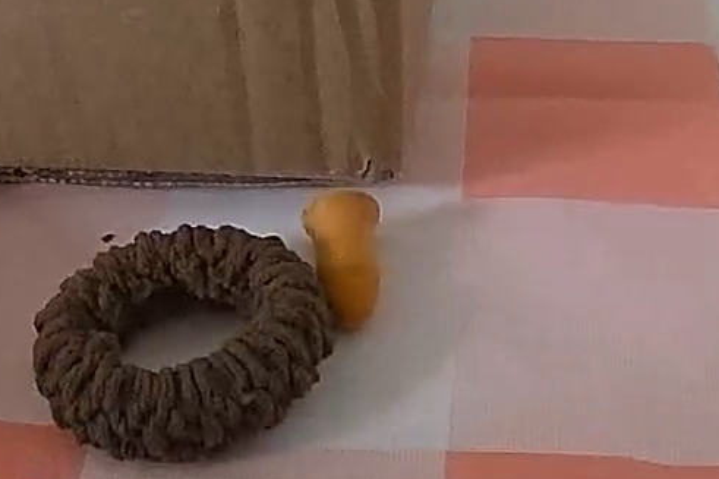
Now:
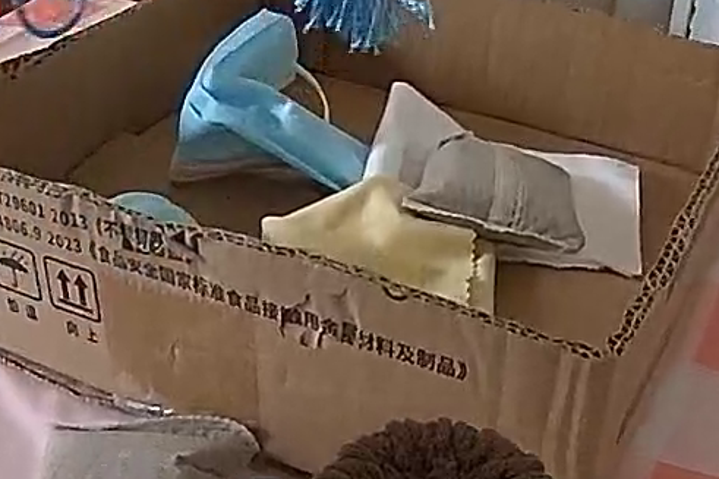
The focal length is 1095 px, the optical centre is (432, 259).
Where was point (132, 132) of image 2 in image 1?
out of view
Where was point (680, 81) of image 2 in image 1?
out of view
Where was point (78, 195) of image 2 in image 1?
out of view
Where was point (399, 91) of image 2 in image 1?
out of view
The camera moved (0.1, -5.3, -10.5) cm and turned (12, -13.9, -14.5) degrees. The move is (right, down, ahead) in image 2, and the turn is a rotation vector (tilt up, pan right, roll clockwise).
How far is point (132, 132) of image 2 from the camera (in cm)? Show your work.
Match in image 1: out of view, so can't triangulate
Estimated depth: about 46.7 cm
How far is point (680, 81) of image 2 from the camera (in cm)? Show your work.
Match in image 1: out of view, so can't triangulate
Estimated depth: about 47.4 cm
